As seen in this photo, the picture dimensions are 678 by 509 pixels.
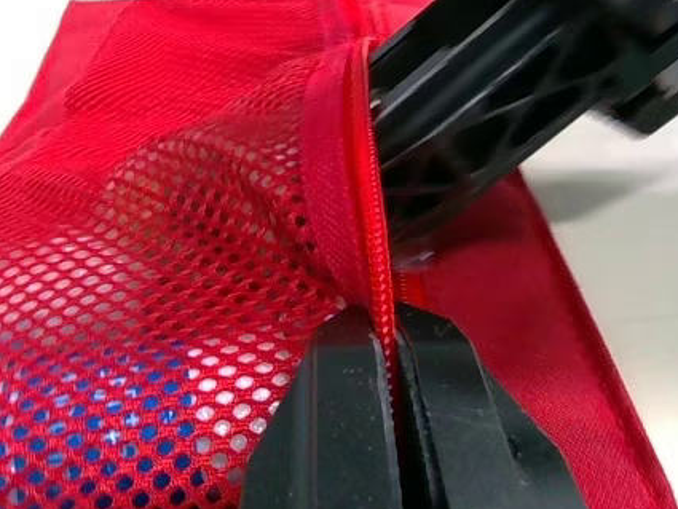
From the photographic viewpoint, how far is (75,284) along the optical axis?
0.401 feet

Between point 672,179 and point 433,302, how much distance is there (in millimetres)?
74

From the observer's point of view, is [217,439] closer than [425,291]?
Yes

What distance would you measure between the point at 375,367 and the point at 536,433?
18 millimetres

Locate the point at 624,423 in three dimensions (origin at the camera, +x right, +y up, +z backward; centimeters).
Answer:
(5.1, -3.0, -11.2)

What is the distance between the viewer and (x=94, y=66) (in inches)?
9.45

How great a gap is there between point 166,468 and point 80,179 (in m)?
0.094

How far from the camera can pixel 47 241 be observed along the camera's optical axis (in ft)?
0.447

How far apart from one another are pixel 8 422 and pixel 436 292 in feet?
0.281

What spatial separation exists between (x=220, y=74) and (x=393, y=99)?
0.401 feet

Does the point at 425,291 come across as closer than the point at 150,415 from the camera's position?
No

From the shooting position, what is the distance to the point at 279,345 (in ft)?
0.334

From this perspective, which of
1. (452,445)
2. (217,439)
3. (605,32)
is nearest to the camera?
(452,445)

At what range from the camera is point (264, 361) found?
0.328ft

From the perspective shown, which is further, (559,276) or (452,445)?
(559,276)

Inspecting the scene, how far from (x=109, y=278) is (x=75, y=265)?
0.010 m

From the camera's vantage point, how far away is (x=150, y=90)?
0.728ft

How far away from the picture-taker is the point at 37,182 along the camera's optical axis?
163mm

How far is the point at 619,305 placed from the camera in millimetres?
131

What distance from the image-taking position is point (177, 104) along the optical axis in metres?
0.216

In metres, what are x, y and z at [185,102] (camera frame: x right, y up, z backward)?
(-0.053, 0.052, -0.215)

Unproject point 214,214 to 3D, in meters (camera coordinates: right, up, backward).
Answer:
(-0.025, 0.008, -0.125)

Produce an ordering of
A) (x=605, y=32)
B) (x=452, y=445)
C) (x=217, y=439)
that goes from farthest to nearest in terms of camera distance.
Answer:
(x=605, y=32)
(x=217, y=439)
(x=452, y=445)
